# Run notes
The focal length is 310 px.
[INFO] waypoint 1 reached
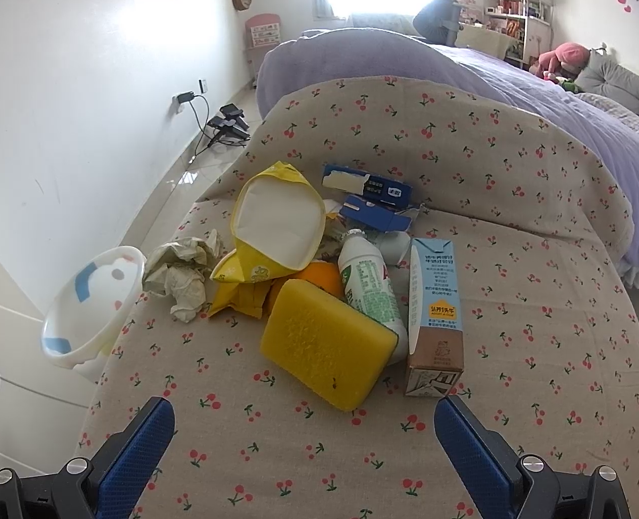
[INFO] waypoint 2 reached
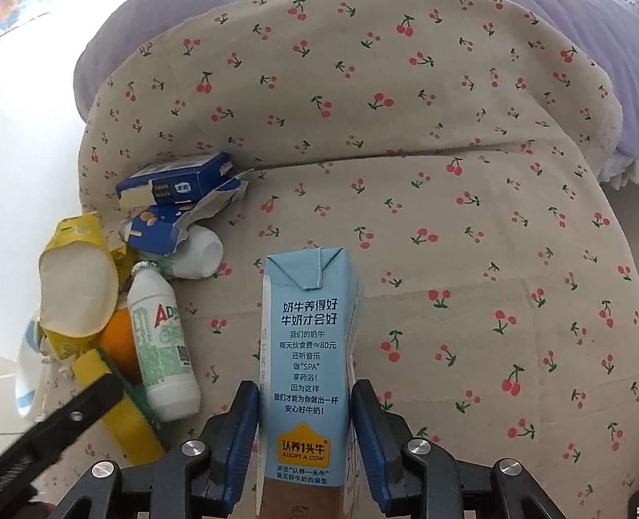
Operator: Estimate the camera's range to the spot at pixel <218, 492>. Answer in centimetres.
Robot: about 5.7 centimetres
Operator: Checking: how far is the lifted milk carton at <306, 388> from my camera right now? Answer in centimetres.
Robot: about 10.1 centimetres
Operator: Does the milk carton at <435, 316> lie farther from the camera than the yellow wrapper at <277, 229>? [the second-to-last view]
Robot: no
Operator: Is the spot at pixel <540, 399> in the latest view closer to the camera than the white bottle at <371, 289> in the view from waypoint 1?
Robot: yes
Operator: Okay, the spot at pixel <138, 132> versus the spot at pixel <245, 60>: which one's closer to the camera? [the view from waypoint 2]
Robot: the spot at pixel <245, 60>
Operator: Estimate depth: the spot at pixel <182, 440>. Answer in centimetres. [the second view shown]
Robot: about 17.4 centimetres
